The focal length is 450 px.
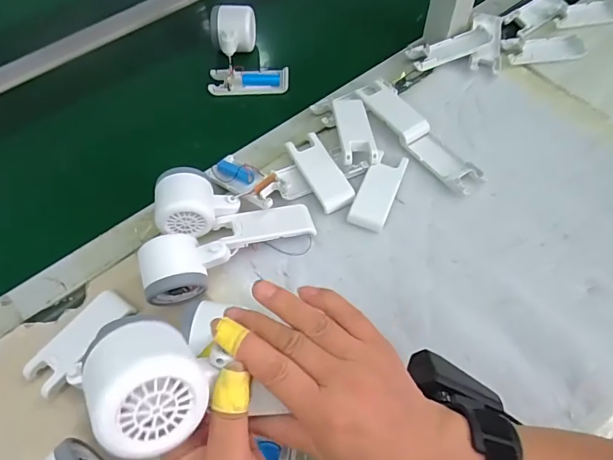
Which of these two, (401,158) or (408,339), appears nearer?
(408,339)

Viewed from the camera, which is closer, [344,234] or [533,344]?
[533,344]

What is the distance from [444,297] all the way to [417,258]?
48 millimetres

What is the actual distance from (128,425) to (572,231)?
0.445 metres

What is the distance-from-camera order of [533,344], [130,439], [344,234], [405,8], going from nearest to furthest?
[130,439] < [533,344] < [344,234] < [405,8]

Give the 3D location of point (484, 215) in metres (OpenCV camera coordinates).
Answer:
(0.186, -0.015, 0.477)

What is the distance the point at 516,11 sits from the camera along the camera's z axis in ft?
1.981

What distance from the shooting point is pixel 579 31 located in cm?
58.2

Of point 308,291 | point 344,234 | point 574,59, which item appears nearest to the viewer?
point 308,291

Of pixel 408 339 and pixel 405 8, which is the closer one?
pixel 408 339

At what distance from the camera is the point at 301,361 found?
258 millimetres

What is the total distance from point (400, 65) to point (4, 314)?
0.535 meters

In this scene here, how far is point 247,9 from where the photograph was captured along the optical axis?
58.7 centimetres

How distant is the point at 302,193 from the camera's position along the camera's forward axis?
0.498 m

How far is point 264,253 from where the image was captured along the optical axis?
0.466 metres

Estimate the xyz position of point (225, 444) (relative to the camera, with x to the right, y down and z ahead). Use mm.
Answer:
(-45, 118, 248)

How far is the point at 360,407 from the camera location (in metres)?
0.250

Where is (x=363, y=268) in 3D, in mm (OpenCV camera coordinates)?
(57, 39, 459)

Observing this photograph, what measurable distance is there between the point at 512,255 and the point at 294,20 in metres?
0.627

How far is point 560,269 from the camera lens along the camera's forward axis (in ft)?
1.470

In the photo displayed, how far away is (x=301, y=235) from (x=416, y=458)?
253mm

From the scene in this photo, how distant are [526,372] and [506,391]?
2.5 centimetres

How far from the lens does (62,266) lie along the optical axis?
1.519 ft
